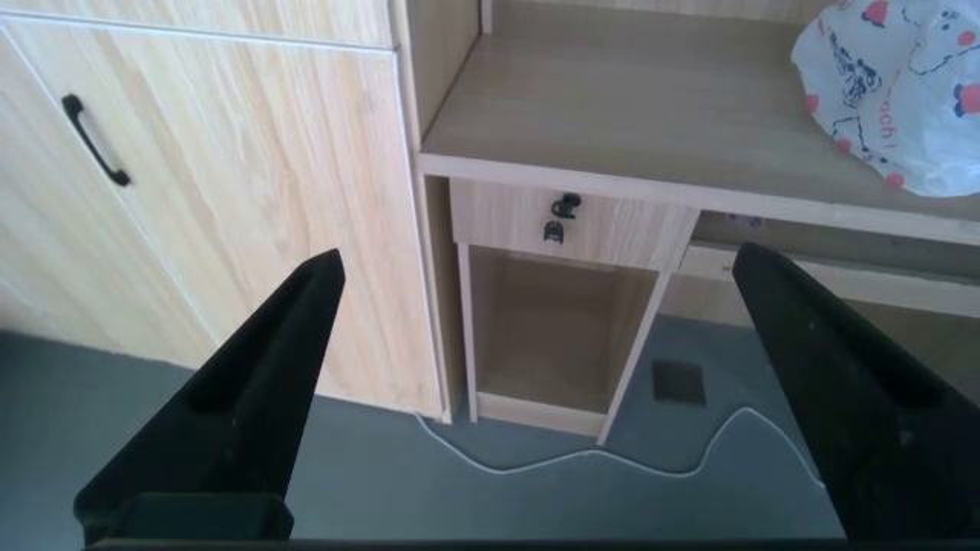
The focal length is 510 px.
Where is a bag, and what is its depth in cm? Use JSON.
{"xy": [885, 54], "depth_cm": 49.3}
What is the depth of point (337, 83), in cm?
51.4
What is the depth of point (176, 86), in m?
0.55
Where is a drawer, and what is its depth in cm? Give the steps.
Location: (623, 231)
Endpoints: (452, 211), (687, 240)
Size in pixels = √((687 - 452)² + (240 - 211)²) = 237 px
True size ≈ 28.3 cm
Distance from the camera = focal length × true size / size in pixels = 510 × 28.3 / 237 = 60.9 cm
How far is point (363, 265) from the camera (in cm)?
70.9
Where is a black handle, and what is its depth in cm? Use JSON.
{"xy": [72, 106], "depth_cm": 58.9}
